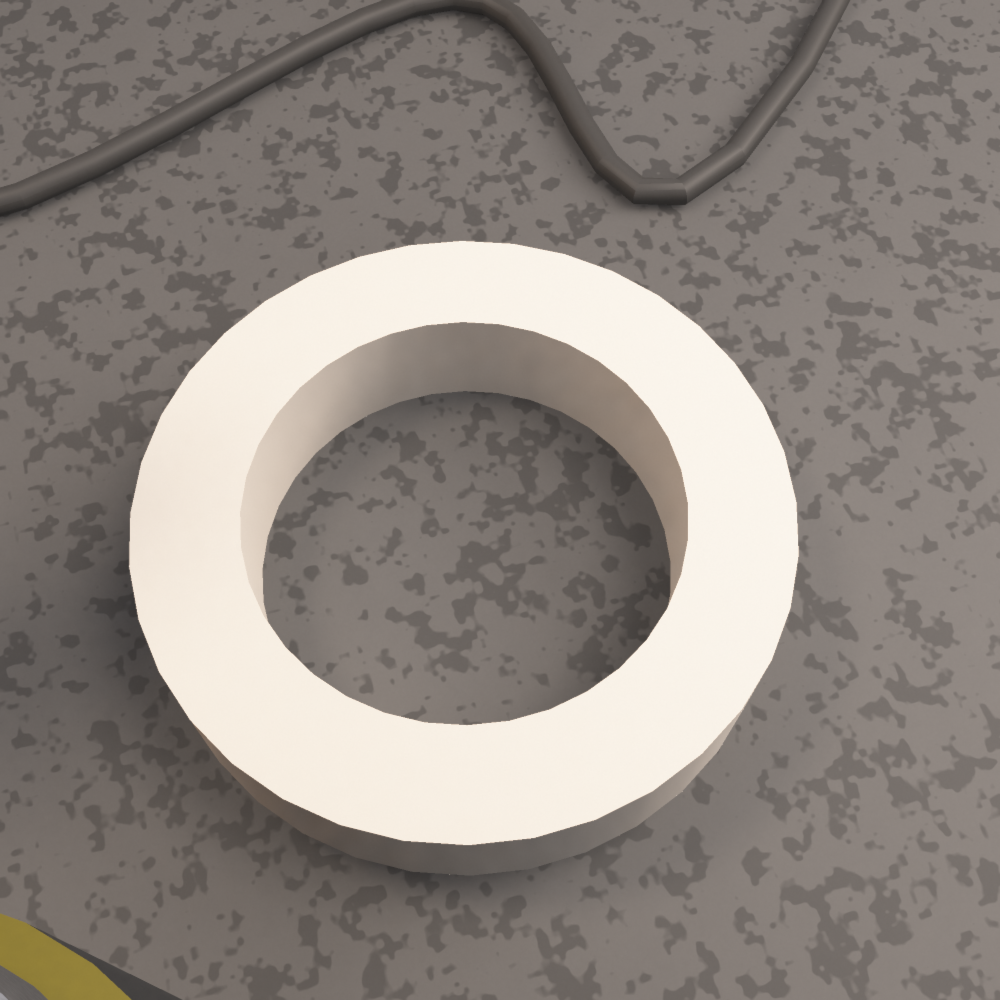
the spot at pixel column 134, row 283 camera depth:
0.268m
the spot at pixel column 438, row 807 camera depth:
0.195m
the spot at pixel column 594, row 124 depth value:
0.282m
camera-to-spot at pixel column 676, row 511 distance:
0.230m
